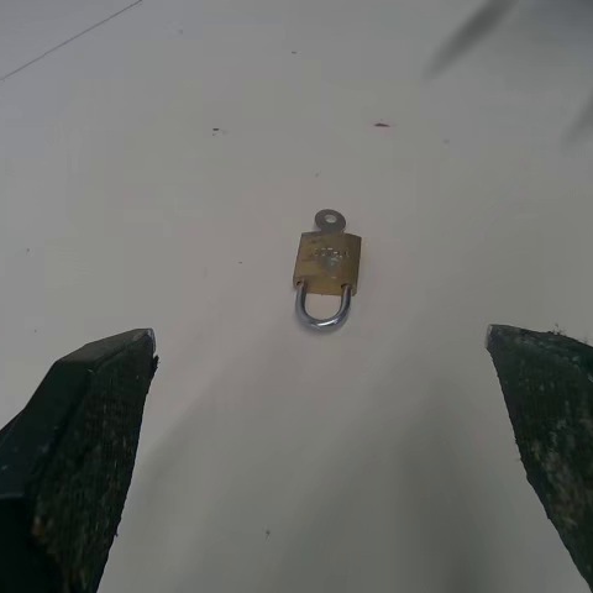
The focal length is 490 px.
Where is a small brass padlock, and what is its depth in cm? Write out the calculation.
Location: (329, 252)
Edge pixels: (296, 266), (357, 273)
Size in pixels = sqrt((357 - 296)^2 + (273 - 266)^2) = 61 px
True size: about 2.2 cm
Distance = focal length * true size / size in pixels = 490 * 2.2 / 61 = 17.7 cm
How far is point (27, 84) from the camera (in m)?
0.285
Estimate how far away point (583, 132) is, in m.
0.218
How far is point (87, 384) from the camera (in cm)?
7.0
